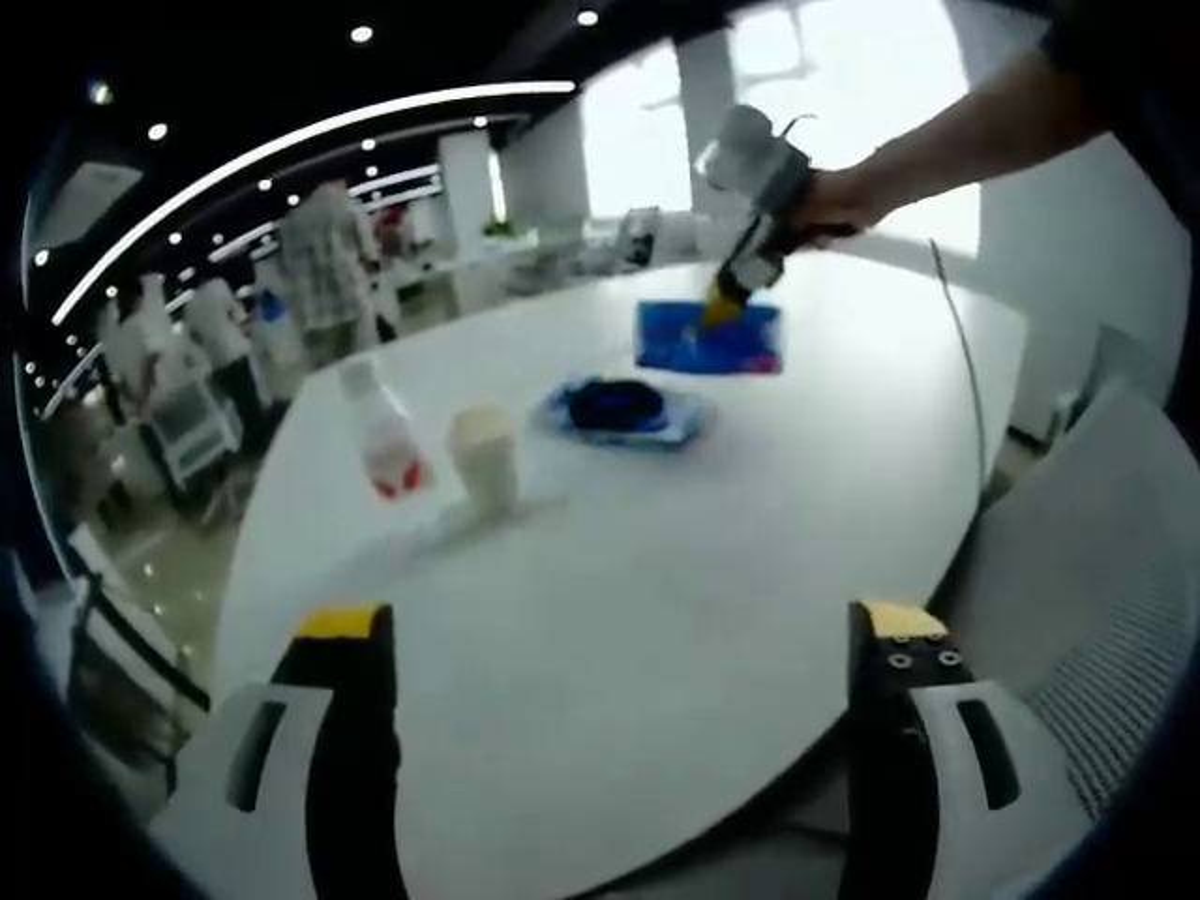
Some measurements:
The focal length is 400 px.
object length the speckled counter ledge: not in frame
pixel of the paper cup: (x=486, y=454)
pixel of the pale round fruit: not found
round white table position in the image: (x=619, y=563)
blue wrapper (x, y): (x=668, y=424)
